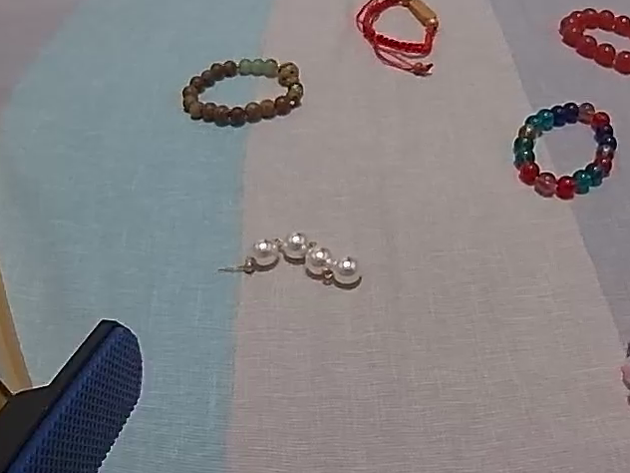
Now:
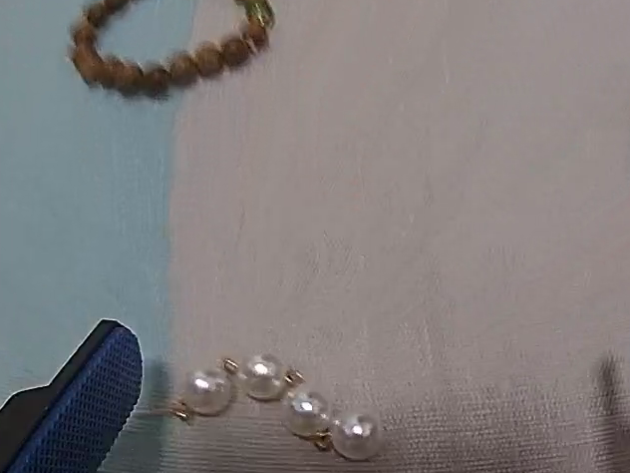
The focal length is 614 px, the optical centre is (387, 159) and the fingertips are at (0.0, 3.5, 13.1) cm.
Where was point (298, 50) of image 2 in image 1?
[316, 106]
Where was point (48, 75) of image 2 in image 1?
[165, 112]
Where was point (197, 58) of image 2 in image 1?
[261, 104]
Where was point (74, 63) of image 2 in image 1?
[184, 106]
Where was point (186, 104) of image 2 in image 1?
[252, 129]
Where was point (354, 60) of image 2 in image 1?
[348, 112]
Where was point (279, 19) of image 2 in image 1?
[306, 91]
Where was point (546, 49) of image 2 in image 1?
[461, 110]
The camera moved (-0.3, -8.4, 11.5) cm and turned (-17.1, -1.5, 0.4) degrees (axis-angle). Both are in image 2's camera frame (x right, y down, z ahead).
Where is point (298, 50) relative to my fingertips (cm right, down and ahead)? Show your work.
Same point in image 1: (316, 106)
Lens distortion: small
Corrected for the turn = (316, 106) rotated by (17.1, 1.5, -0.4) degrees = (327, -89)
Parallax in y = -89 − 50 = -139 px
Pixels from centre = -89 − 159 = -248 px
Depth = (focal length × move down − pixels from centre × move ahead) / parallax = (614 × (-8.4) − (-248) × 11.5) / (-139) = (-5157.6 − (-2852)) / (-139) = -2305.6 / (-139) = 16.6 cm
Right of the camera = (x − centre x) × depth / focal length = (298 − 387) × 16.6 / 614 = -2.4 cm
Down from the camera = (y − centre y) × depth / focal length = (50 − 159) × 16.6 / 614 = -2.9 cm
From the fingertips = (right, down, depth) − fingertips = (-2.4, -2.9, 16.6) − (0.0, 3.5, 13.1) = (-2.4, -6.4, 3.5) cm
Would the fingertips close on that exact spot? no
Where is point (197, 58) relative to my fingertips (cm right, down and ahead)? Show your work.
Same point in image 1: (261, 104)
Lens distortion: small
Corrected for the turn = (261, 104) rotated by (17.1, 1.5, -0.4) degrees = (268, -90)
Parallax in y = -90 − 58 = -148 px
Pixels from centre = -90 − 159 = -249 px
Depth = (focal length × move down − pixels from centre × move ahead) / parallax = (614 × (-8.4) − (-249) × 11.5) / (-148) = (-5157.6 − (-2863.5)) / (-148) = -2294.1 / (-148) = 15.5 cm
Right of the camera ≈ -5.0 cm
Down from the camera ≈ -2.7 cm
From the fingertips = (right, down, depth) − fingertips = (-5.0, -2.7, 15.5) − (0.0, 3.5, 13.1) = (-5.0, -6.2, 2.4) cm
Would the fingertips close on that exact spot? no
